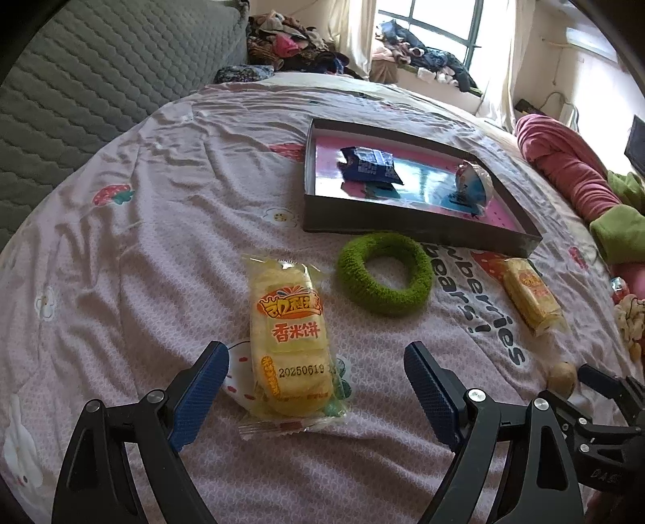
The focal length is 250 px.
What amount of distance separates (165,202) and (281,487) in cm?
25.9

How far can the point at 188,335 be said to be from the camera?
131mm

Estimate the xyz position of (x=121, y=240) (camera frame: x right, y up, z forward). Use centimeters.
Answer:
(-17.5, 3.3, 16.9)

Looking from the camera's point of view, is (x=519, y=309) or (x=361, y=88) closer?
(x=519, y=309)

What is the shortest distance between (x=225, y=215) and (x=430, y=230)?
7.52 inches

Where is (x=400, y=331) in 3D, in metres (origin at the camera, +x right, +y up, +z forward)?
(0.053, -0.036, 0.154)

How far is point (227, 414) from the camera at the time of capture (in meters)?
0.108

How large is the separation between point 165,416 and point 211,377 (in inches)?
1.26

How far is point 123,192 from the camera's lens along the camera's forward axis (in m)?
0.213

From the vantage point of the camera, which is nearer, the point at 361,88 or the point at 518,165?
the point at 518,165

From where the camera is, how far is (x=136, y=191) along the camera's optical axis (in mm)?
217

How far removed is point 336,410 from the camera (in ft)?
0.379

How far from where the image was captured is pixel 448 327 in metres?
0.160

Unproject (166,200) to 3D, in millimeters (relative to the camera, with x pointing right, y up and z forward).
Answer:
(-158, 79, 215)

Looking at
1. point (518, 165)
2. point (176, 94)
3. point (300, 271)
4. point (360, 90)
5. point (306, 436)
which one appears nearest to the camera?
point (306, 436)

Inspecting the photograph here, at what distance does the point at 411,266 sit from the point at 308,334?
11.3cm

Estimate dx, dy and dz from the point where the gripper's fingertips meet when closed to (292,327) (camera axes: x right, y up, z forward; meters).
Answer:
(-0.013, 0.009, -0.009)

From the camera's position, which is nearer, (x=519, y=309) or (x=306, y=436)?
(x=306, y=436)

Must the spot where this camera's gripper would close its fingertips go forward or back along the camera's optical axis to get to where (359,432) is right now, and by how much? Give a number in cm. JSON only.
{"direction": "back", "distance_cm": 2.1}

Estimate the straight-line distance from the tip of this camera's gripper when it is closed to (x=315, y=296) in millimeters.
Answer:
25

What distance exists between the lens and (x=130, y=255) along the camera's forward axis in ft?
0.526

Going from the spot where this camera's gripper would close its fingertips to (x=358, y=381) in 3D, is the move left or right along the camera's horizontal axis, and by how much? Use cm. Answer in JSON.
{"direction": "right", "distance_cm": 2.3}

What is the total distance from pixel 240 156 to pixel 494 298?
33.2 centimetres

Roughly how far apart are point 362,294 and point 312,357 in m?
0.061

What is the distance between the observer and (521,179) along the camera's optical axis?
16.89 inches

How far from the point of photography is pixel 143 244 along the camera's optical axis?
0.550ft

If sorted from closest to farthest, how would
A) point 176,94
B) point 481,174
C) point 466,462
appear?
point 466,462
point 481,174
point 176,94
